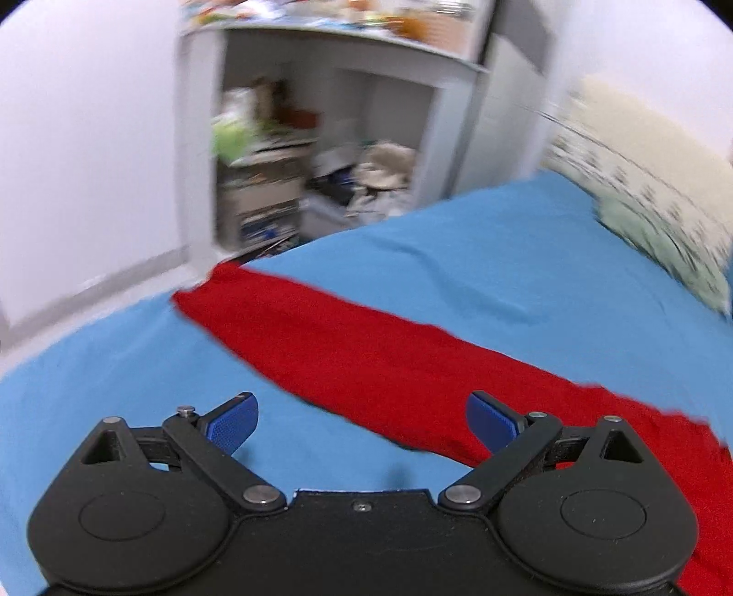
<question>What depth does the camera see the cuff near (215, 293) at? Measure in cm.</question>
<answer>approx. 29.9 centimetres</answer>
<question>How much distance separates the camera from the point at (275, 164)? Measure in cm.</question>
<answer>approx. 82.0 centimetres</answer>
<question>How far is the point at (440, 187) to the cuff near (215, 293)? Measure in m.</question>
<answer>approx. 0.822 metres</answer>
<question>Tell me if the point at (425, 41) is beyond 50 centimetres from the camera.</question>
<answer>yes</answer>
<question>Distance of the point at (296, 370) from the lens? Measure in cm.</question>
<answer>approx. 25.1 centimetres</answer>
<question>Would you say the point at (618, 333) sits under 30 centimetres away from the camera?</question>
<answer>no</answer>
